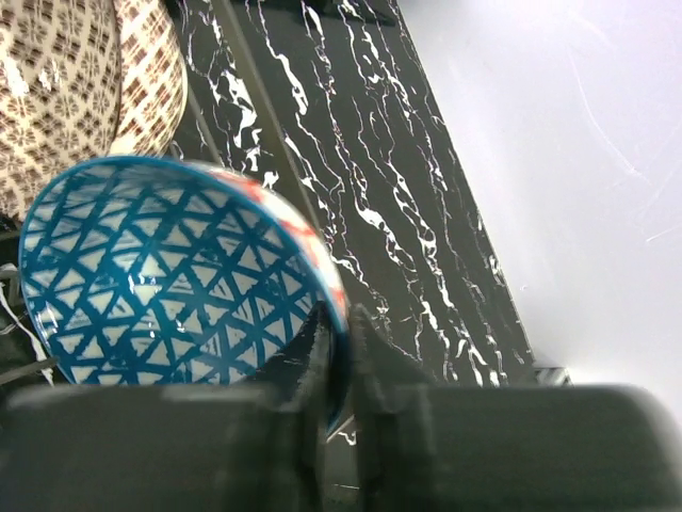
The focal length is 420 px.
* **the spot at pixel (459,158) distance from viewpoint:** 498 millimetres
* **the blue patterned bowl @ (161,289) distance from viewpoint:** 168 millimetres
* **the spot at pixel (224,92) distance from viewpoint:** 299 millimetres
